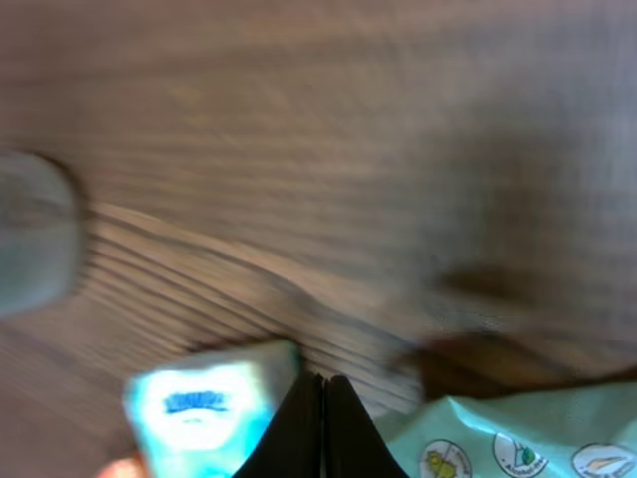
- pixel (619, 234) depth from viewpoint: 4.2 in
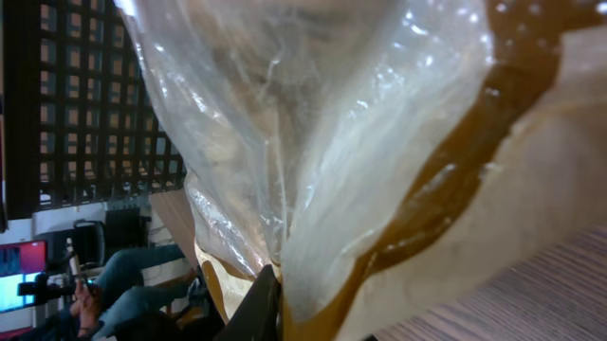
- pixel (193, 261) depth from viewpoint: 24.3 in
